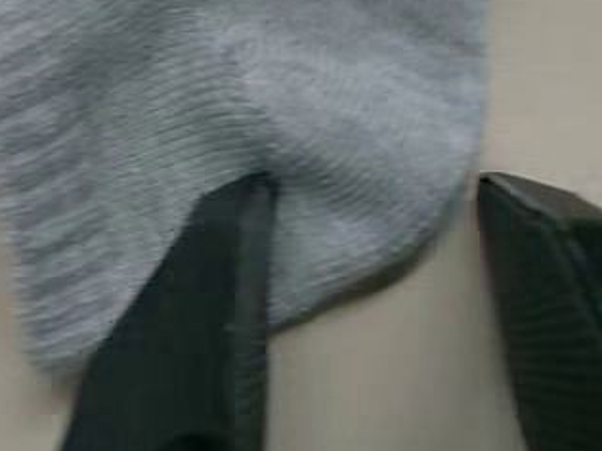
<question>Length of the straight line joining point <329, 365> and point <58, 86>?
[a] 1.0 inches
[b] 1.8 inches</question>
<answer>b</answer>
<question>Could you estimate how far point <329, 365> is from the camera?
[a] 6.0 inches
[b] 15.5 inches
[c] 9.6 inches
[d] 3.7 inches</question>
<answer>d</answer>
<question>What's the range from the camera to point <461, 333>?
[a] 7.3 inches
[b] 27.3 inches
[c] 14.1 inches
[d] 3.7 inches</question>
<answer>d</answer>
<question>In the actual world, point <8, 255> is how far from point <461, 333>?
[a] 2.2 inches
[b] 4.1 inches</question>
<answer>a</answer>
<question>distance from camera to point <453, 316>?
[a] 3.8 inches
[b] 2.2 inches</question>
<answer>a</answer>
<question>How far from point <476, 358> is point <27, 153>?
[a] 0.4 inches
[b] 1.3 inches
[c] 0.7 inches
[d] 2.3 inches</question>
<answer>d</answer>
